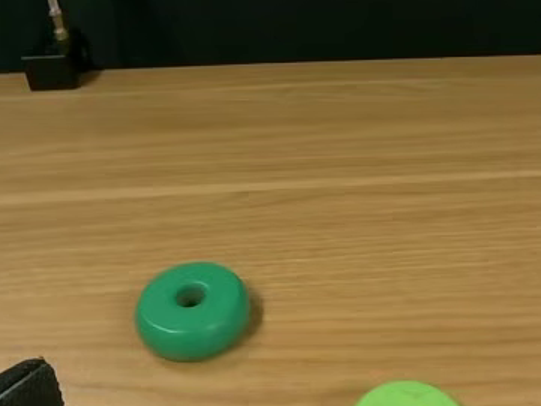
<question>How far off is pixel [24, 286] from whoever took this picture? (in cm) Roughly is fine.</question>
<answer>Roughly 36 centimetres</answer>
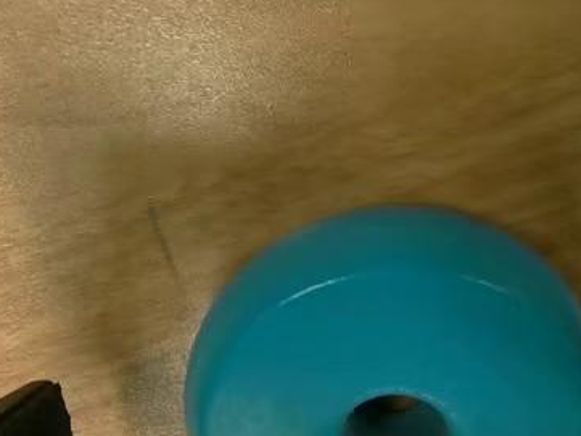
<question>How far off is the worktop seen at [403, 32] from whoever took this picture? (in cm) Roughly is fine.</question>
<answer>Roughly 9 centimetres</answer>
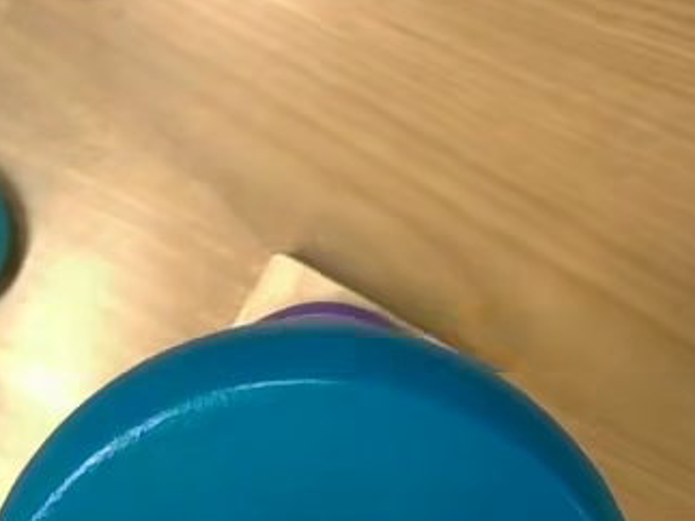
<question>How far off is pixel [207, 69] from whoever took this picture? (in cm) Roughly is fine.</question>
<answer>Roughly 31 centimetres</answer>
